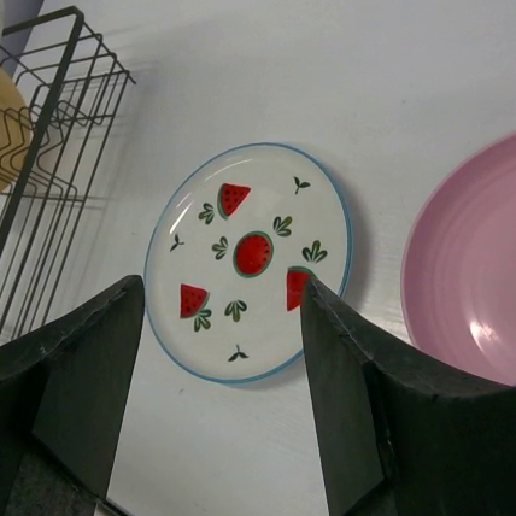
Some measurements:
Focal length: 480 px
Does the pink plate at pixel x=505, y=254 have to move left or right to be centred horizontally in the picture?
left
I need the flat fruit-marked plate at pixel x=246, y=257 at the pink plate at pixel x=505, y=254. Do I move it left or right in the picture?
right
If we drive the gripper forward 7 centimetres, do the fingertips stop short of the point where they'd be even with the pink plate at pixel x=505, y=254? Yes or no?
yes
